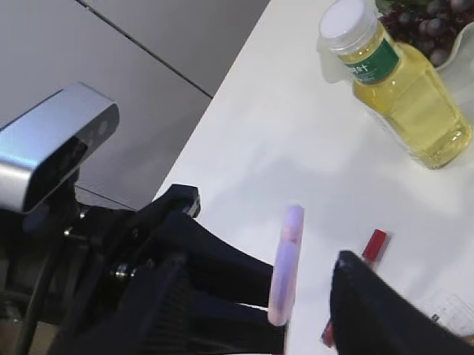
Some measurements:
> How much do the fingers need to go left or right to get in line with the scissors at [285, 261]? A rough figure will do.
1 cm to the right.
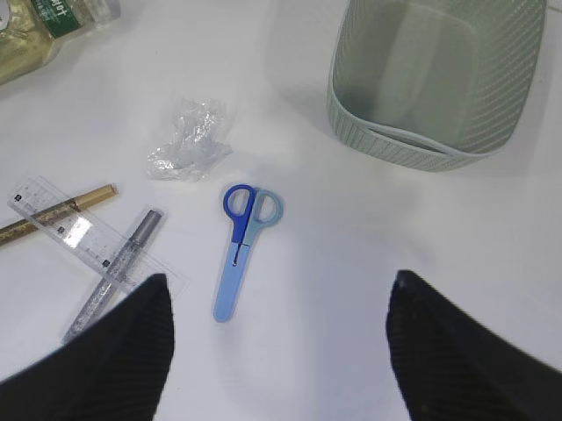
> How much do the fingers need to go left or right to get in line with the blue scissors at [242, 246]?
a: 3 cm to the left
b: 3 cm to the right
a
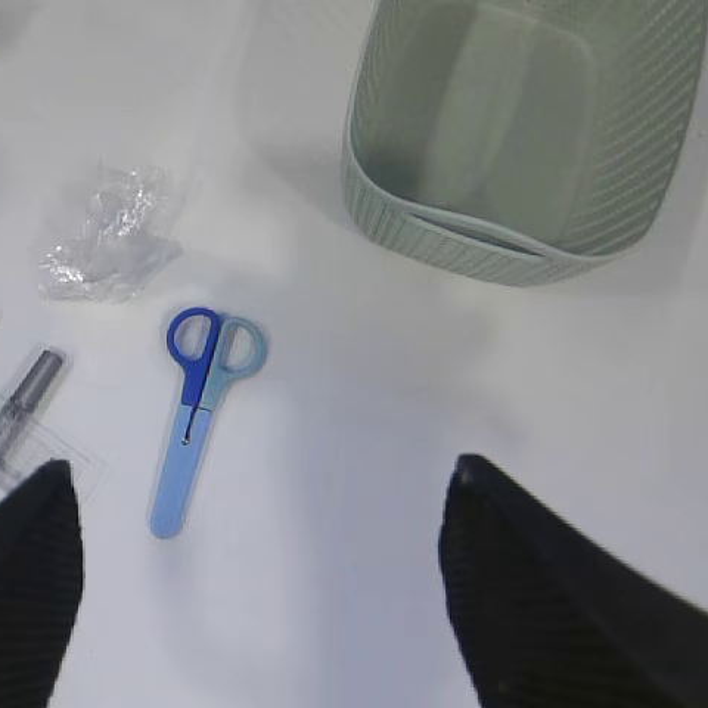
> How much do the fingers need to go left or right to get in line with the pale green woven basket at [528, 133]?
a: 17 cm to the right
b: 17 cm to the left
a
